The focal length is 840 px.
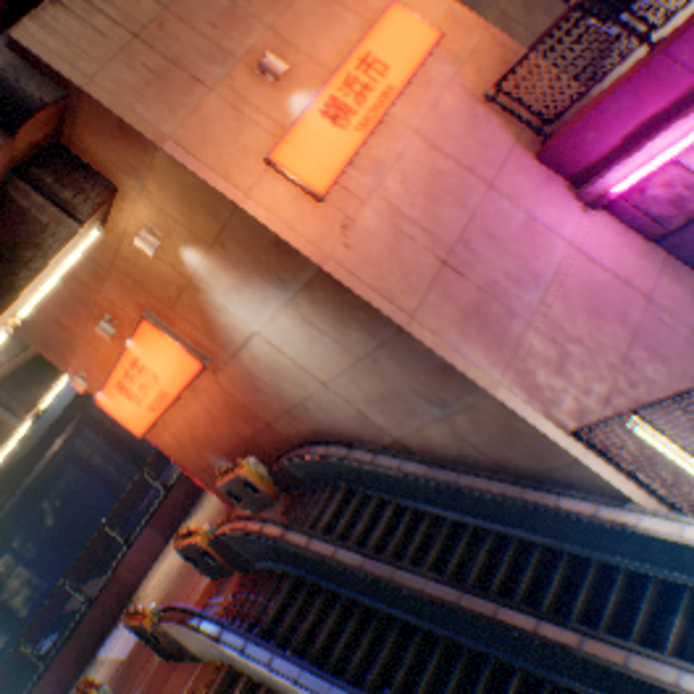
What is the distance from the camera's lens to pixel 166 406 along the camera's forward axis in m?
19.8

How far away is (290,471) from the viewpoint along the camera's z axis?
1803cm

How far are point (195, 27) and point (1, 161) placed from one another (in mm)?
3952

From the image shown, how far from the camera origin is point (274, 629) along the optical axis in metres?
15.5

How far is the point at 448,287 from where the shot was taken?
44.1ft

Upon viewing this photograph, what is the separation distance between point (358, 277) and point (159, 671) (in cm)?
1046

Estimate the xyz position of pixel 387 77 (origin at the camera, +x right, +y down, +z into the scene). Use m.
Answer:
(0.68, -4.59, 14.27)

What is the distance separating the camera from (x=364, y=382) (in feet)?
48.2

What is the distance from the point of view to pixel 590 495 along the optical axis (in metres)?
13.7

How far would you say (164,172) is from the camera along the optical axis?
1265cm

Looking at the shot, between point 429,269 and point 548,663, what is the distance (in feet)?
18.0

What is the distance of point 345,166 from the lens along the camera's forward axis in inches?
524

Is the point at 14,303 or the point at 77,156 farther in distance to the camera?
the point at 77,156

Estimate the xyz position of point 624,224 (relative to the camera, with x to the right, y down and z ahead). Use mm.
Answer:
(4437, -2156, 15252)

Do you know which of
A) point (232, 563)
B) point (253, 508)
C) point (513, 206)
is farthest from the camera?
point (253, 508)

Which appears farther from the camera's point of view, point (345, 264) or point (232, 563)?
point (232, 563)

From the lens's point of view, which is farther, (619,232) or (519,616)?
(619,232)

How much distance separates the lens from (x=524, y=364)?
13530 millimetres

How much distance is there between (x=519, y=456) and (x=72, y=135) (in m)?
8.63

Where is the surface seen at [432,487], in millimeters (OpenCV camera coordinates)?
(1260, 2216, 15240)

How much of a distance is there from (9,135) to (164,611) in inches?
370

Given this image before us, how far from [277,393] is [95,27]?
25.4 ft

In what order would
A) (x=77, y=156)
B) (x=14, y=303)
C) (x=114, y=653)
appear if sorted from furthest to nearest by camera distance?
(x=114, y=653) > (x=77, y=156) > (x=14, y=303)
